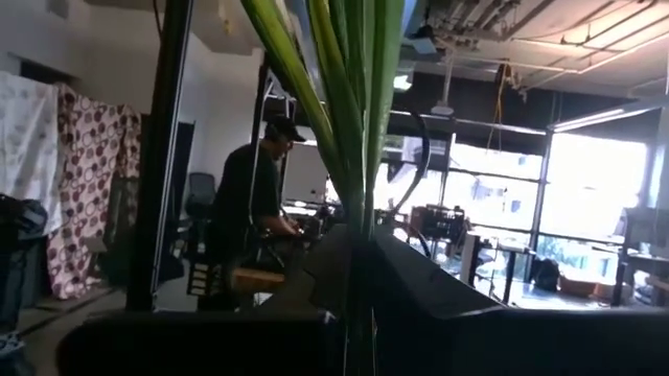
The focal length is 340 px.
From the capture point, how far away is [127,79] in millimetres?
3760

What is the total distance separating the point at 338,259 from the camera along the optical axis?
0.079 metres

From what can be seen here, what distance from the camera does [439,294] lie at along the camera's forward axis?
0.208 feet

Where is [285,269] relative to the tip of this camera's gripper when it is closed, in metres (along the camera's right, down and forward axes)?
(-0.260, 0.433, 1.684)

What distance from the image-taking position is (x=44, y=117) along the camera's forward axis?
2888 mm

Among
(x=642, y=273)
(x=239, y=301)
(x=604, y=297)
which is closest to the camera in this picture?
(x=239, y=301)

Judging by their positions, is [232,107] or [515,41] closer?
[515,41]

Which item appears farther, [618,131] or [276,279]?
[618,131]

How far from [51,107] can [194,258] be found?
2.325 meters

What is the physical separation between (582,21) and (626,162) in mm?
2131

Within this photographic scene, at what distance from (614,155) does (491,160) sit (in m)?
1.387

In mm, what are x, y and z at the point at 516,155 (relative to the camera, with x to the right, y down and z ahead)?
(2396, -385, 4399)

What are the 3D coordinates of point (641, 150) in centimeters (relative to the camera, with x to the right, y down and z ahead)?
(369.5, -40.2, 402.0)

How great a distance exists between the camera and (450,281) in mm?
68

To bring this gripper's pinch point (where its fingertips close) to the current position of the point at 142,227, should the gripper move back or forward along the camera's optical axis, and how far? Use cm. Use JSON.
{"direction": "forward", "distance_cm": 47.3}

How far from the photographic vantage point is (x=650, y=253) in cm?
323.9

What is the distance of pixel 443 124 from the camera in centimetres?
459.2

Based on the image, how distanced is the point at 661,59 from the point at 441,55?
2.141m

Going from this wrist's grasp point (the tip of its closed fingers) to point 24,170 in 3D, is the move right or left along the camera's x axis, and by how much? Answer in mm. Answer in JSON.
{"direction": "left", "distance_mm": 2479}

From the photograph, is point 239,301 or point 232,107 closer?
point 239,301

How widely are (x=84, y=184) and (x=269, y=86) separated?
95.65 inches

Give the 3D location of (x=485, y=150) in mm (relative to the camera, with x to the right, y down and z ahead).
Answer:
(2021, -447, 4484)

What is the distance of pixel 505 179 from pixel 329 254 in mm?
4880

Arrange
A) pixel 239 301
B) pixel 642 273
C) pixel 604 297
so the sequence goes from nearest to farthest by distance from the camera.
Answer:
pixel 239 301, pixel 642 273, pixel 604 297

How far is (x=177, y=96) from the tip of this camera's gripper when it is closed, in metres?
0.579

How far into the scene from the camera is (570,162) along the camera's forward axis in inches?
166.29

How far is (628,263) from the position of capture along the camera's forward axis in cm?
331.8
